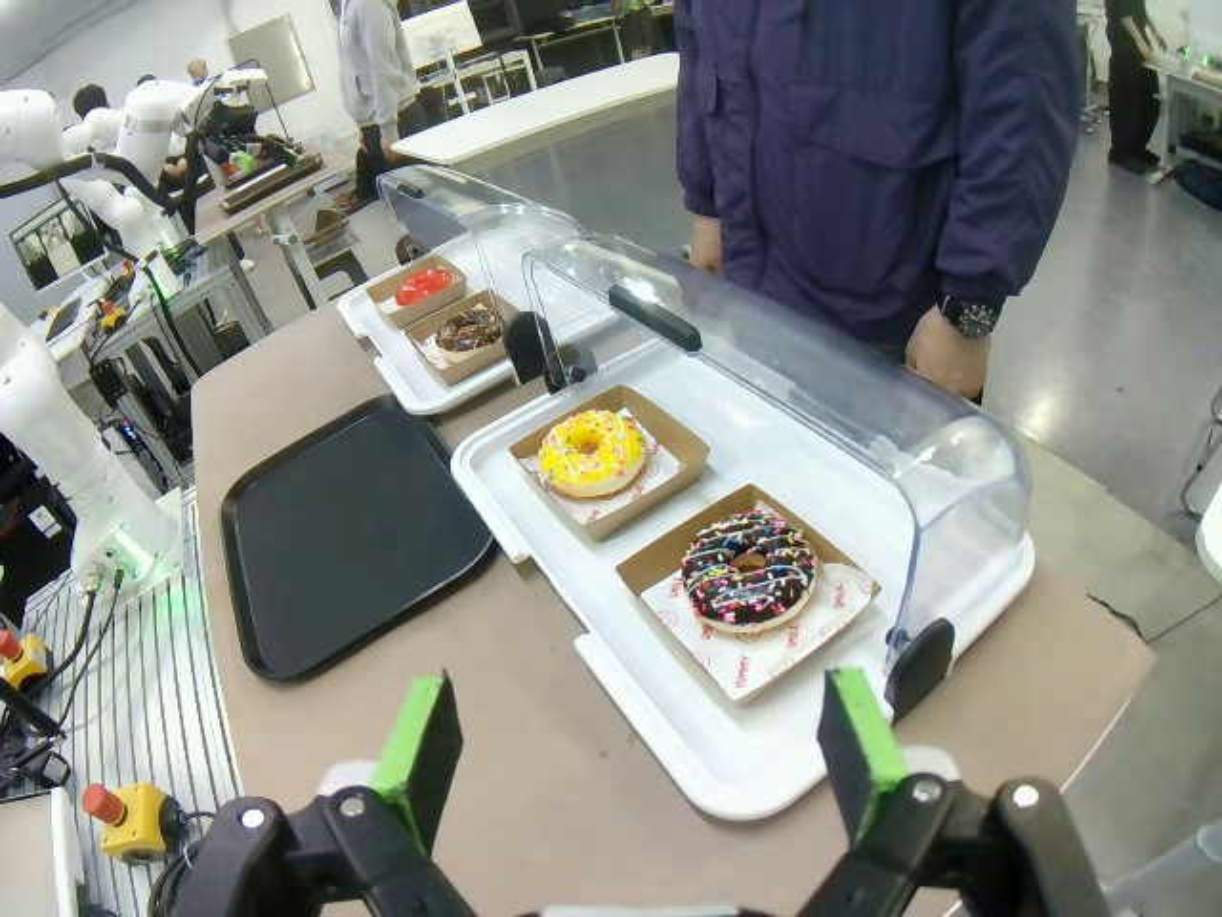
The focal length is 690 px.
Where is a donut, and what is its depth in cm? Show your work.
Pixel: (749, 564)
Opposite edges: (691, 601), (806, 544)
Apparent size = sqrt((806 - 691)^2 + (601 - 544)^2) = 128 px
Actual size: about 8.8 cm
Depth = focal length * actual size / apparent size = 690 * 8.8 / 128 = 47.4 cm
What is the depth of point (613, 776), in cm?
41.0
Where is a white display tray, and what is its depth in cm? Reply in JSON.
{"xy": [745, 759], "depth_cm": 39.2}
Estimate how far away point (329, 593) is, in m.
0.589
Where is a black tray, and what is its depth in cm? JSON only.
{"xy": [350, 526], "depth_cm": 64.8}
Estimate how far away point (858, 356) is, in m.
0.371
